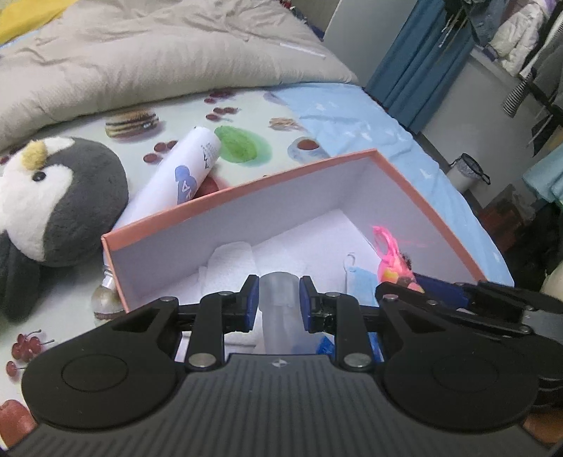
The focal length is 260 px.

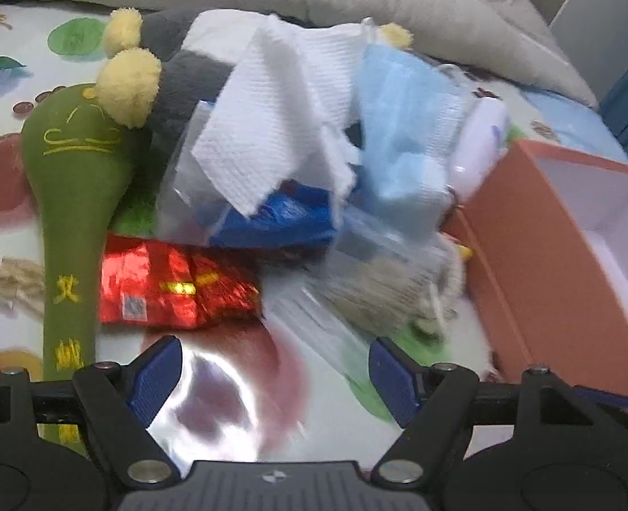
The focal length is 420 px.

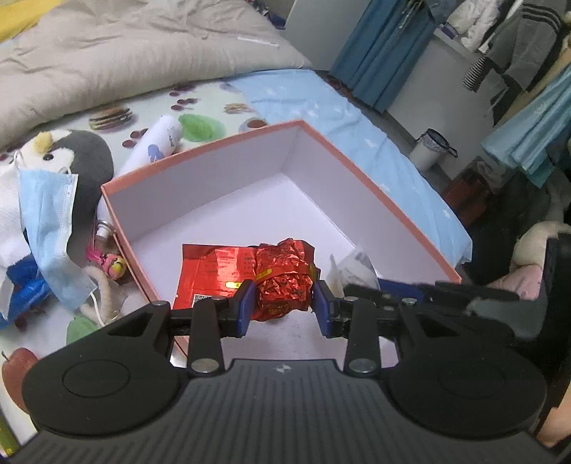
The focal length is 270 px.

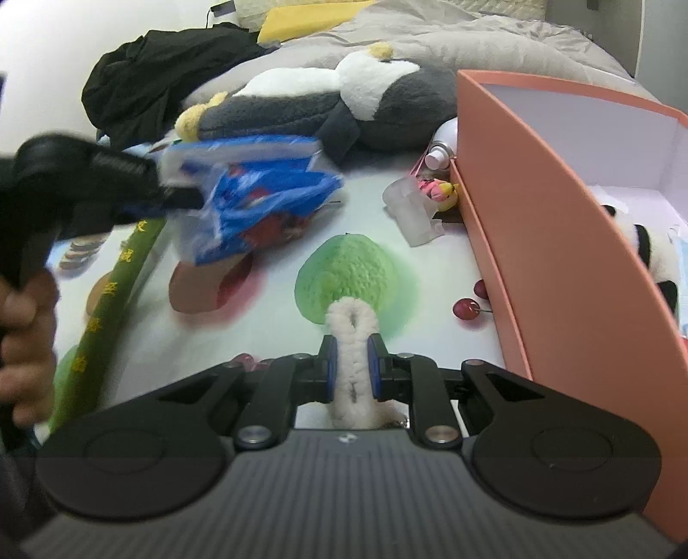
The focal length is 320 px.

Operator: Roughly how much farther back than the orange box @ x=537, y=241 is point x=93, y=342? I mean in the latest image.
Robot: 58 mm
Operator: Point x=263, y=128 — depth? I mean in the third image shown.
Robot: 349 mm
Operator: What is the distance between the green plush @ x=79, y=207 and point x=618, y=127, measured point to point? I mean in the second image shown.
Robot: 2630 mm
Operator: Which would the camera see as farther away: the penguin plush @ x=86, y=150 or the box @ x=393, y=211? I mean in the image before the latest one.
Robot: The box
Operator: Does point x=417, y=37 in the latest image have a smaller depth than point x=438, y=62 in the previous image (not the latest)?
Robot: Yes
